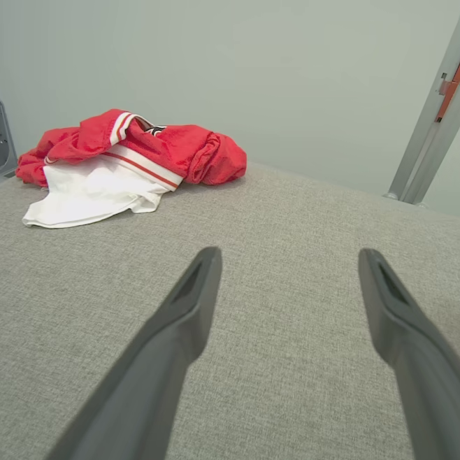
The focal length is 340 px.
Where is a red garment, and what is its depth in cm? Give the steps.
Location: (172, 152)
Edge pixels: (36, 146), (245, 153)
Span in pixels = √((245 - 36)² + (153 - 146)²) = 209 px
Actual span ≈ 21.9 cm
Depth = focal length · actual span / span in pixels = 340 · 21.9 / 209 = 35.6 cm
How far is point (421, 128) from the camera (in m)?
0.691
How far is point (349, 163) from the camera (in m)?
0.759
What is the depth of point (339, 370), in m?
0.225
